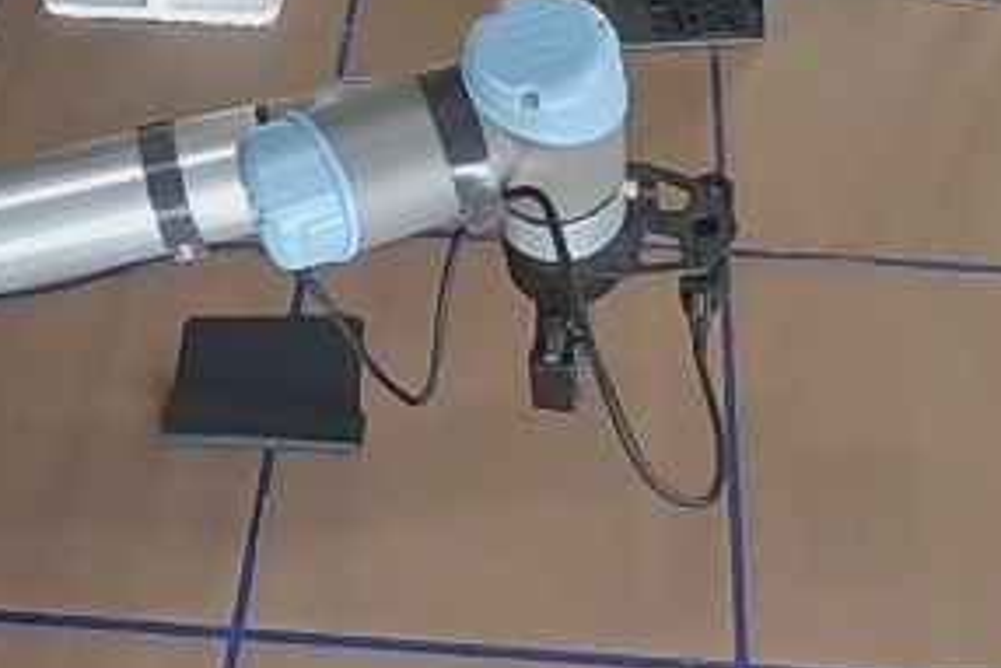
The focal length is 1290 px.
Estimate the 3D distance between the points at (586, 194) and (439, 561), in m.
0.49
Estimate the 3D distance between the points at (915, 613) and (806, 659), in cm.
9.9
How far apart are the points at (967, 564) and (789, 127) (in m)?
0.48
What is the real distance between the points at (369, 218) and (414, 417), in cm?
53.0
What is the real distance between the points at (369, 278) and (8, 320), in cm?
33.3
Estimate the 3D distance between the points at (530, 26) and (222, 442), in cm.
62.0
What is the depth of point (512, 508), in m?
1.08
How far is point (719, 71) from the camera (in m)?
1.38
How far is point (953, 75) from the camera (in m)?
1.37
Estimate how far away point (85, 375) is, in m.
1.16
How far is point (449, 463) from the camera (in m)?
1.11
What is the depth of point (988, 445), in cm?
111.8
